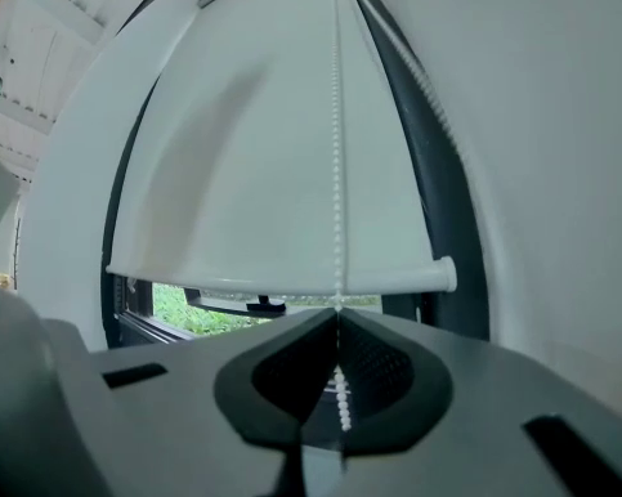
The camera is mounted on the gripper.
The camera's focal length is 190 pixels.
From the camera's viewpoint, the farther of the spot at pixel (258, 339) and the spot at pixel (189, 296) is the spot at pixel (189, 296).
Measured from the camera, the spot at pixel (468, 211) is 0.11 meters away.
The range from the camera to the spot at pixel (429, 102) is 0.12 meters.
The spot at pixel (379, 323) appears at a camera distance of 0.09 meters.
